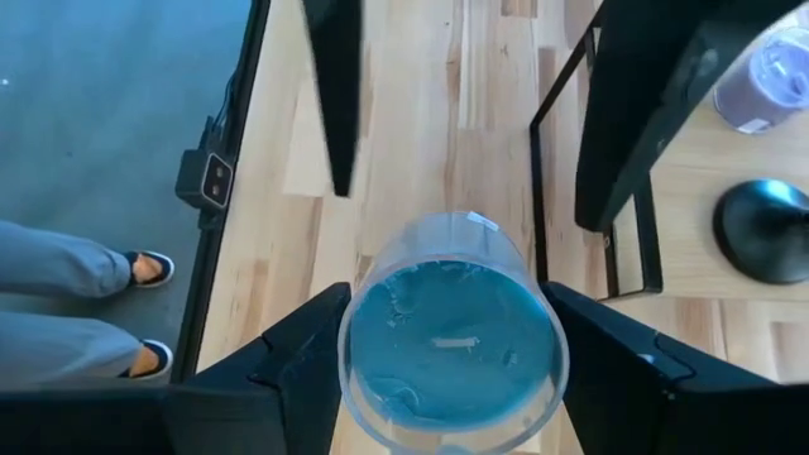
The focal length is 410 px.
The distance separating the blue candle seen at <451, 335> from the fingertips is 1.8 centimeters.
